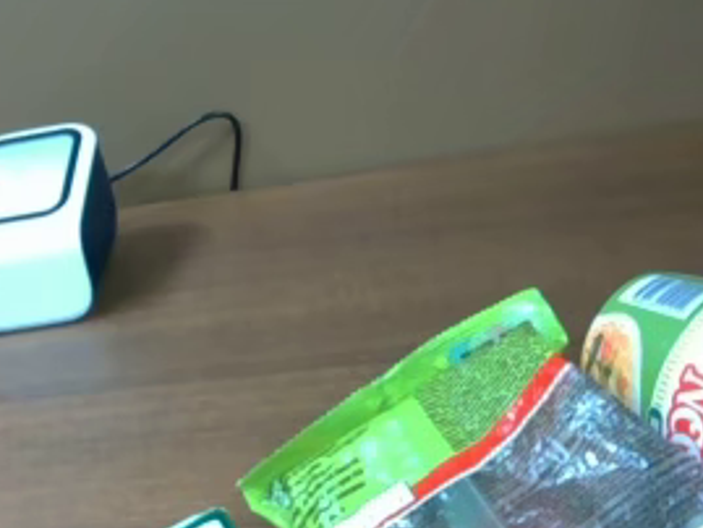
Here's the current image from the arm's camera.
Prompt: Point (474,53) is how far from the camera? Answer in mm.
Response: That's 592 millimeters.

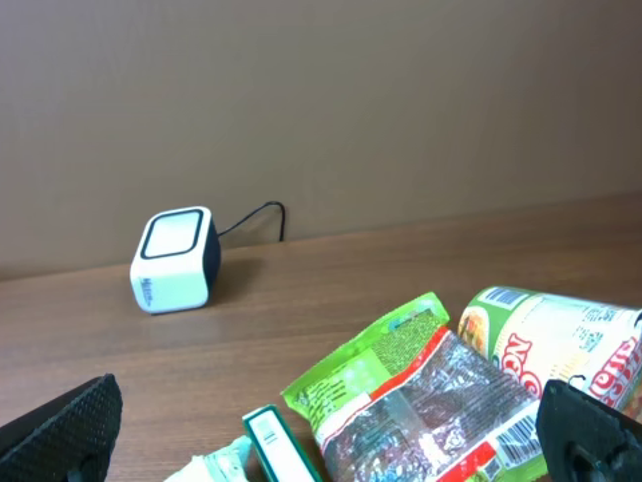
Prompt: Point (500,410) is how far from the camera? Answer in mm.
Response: That's 234 millimeters.

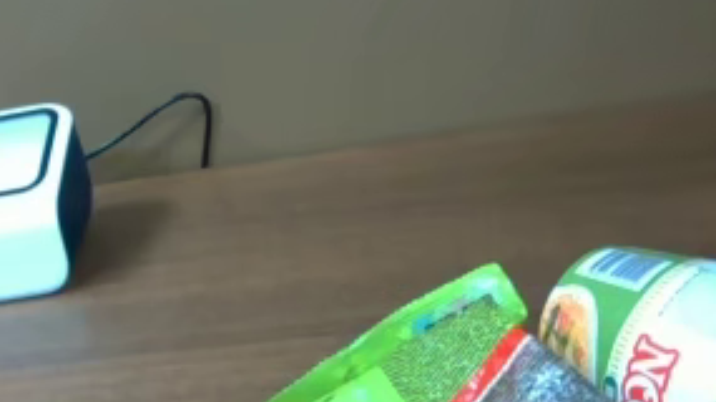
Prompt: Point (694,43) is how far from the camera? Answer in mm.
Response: That's 612 millimeters.

